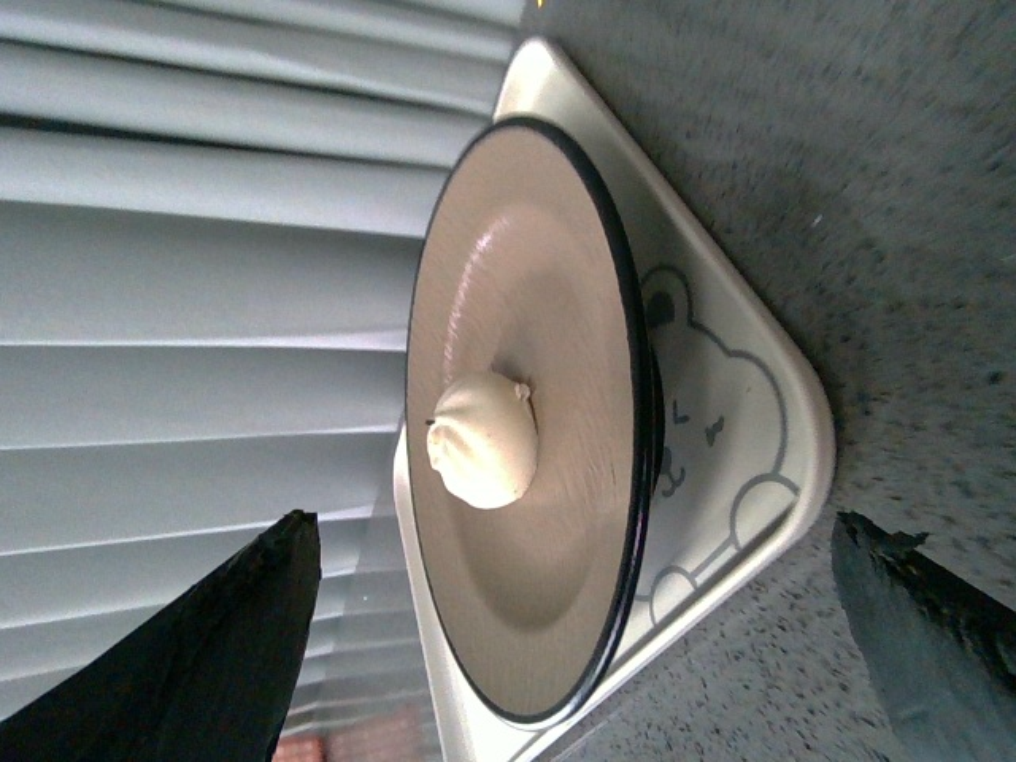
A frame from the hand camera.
the bun seen at (480, 440) grip opening (inches): 1.7
the bun seen at (480, 440) depth (from camera) (inches): 9.5
